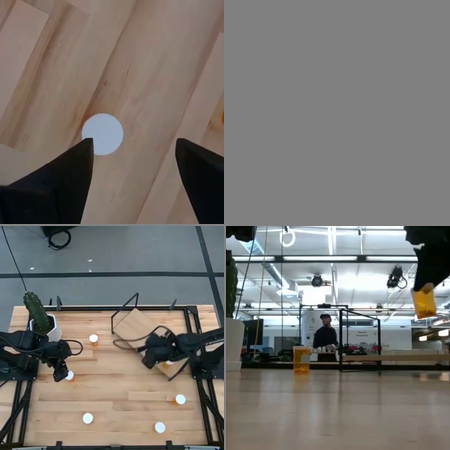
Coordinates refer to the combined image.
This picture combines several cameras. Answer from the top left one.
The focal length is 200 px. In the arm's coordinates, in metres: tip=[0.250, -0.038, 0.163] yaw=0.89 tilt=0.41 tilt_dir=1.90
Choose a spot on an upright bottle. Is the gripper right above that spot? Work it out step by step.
Upright bottle: pixel (103, 133)
Spot straight below the gripper: (106, 131)
Offset right in the image ≈ -0.003 m
Offset up in the image ≈ -0.003 m
Image right, in the arm's axes = (cos(yaw), sin(yaw)) = (cos(0.89), sin(0.89)) = (0.629, 0.777)
Image up, in the arm's axes = (-sin(yaw), cos(yaw)) = (-0.777, 0.629)
Move = offset right × image right + offset up × image up = -0.003 × (0.629, 0.777) + (-0.003) × (-0.777, 0.629) = (0.000, -0.004) m
New position = tip + move = (0.250, -0.038) + (0.000, -0.004) = (0.250, -0.042) m
Length of the move = √(0.000² + (-0.004)²) = 0.004 m
Lined up (within 0.02 m)? 0.004 < 0.02, so yes
